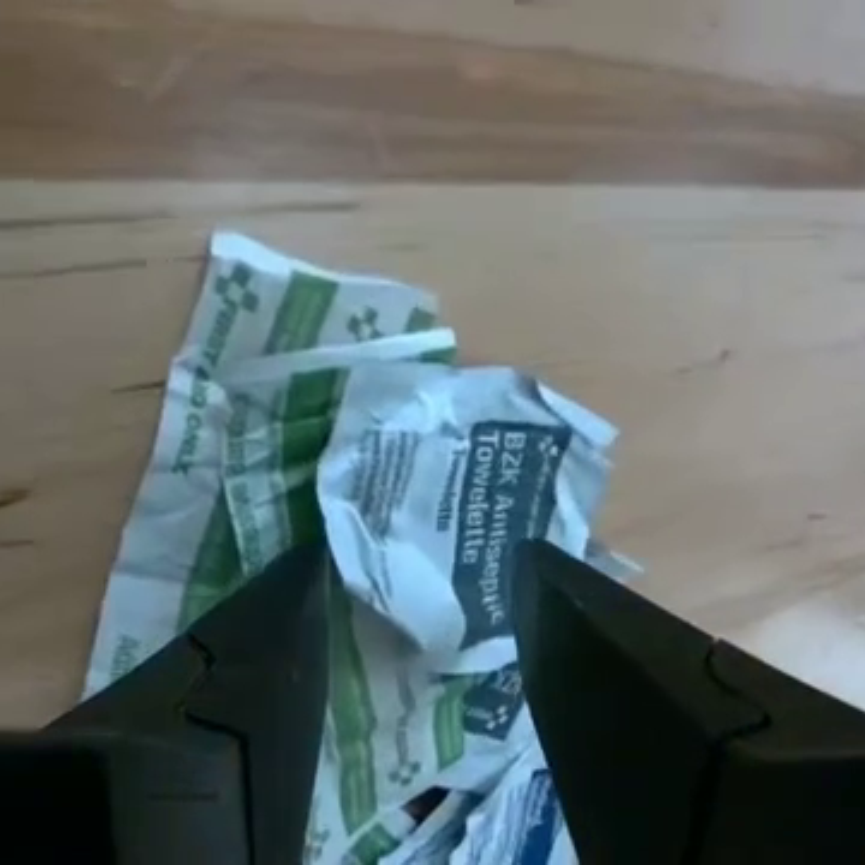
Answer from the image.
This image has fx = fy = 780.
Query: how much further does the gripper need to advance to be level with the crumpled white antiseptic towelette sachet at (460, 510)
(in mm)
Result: 11
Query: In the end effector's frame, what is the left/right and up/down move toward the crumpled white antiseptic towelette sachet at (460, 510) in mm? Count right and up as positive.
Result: 7, 5
